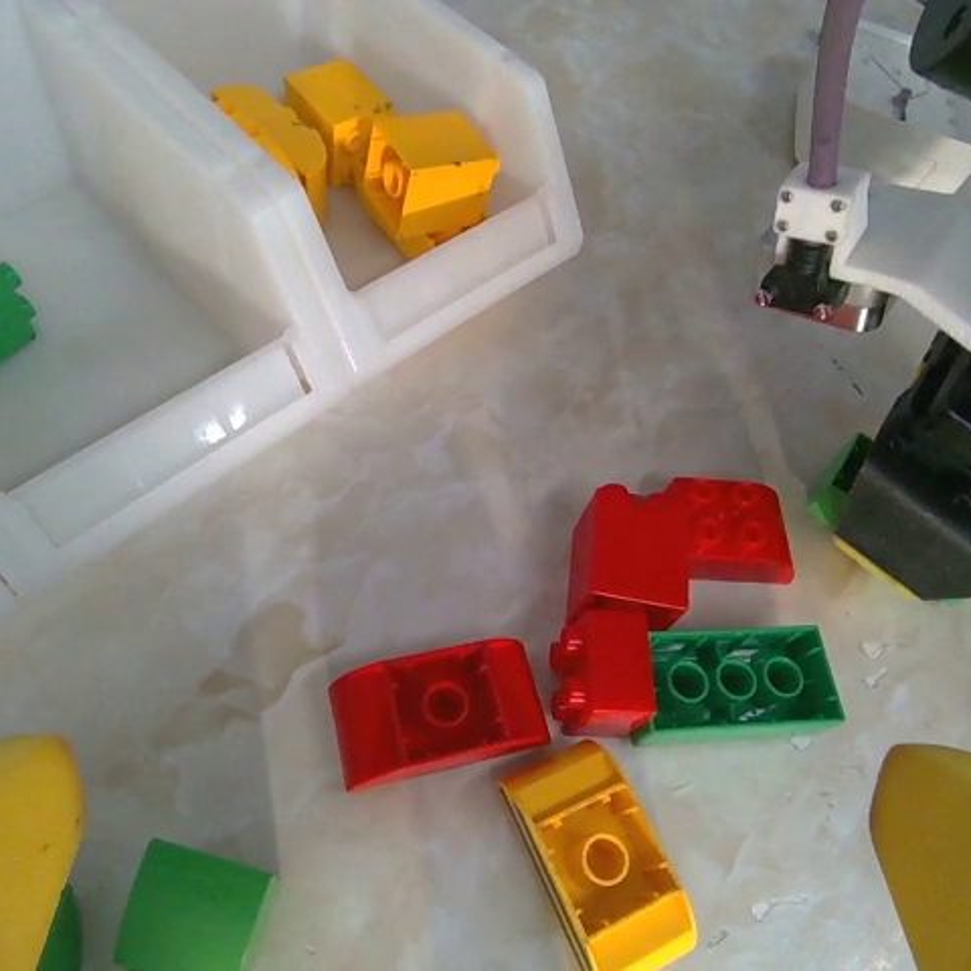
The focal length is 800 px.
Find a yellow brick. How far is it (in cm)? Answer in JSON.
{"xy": [603, 860], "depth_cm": 21.7}
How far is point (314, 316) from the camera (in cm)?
25.6
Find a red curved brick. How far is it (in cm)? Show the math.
Pixel: (439, 707)
Edge pixels: (337, 733), (534, 687)
Apparent span = √((534 − 337)² + (733 − 687)²) = 202 px
Physical span ≈ 6.0 cm
Distance = focal length × physical span ÷ apparent span = 800 × 6.0 ÷ 202 = 23.8 cm
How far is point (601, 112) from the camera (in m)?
0.42
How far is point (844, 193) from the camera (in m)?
0.21
